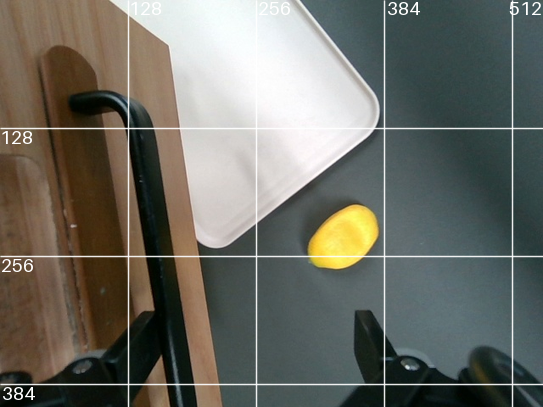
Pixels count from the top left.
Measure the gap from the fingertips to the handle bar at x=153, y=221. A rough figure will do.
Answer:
approximately 65 mm
